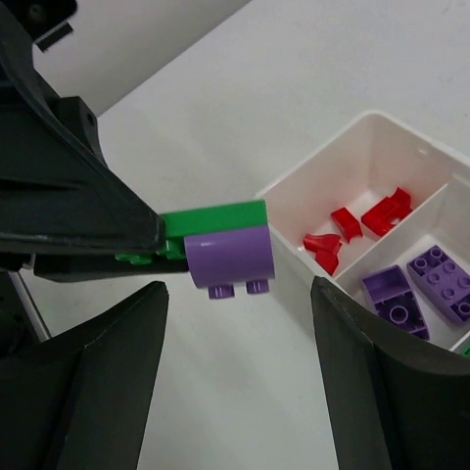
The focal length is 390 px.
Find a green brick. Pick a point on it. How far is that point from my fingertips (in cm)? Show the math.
Where the fingertips would meet: pixel (239, 287), depth ~ 14.9 cm
Green brick: pixel (184, 224), depth ~ 14.4 cm
Forward = object depth - fingertip depth = 14.4 - 14.9 = -0.5 cm
Right of the fingertips ~ -2.0 cm
Down from the fingertips ~ -2.4 cm
Distance = sqrt(forward**2 + right**2 + down**2) = sqrt((-0.5)**2 + (-2.0)**2 + (-2.4)**2) = 3.2 cm
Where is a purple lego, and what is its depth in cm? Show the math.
Pixel: (443, 281)
Edge pixels: (432, 301), (463, 270)
Size in the image = sqrt((463 - 432)**2 + (301 - 270)**2) = 44 px
True size ~ 3.4 cm
Depth = focal length * true size / size in the image = 390 * 3.4 / 44 = 30.1 cm
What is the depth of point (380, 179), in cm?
37.3
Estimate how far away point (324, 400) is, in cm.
30.8
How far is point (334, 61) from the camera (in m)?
0.504
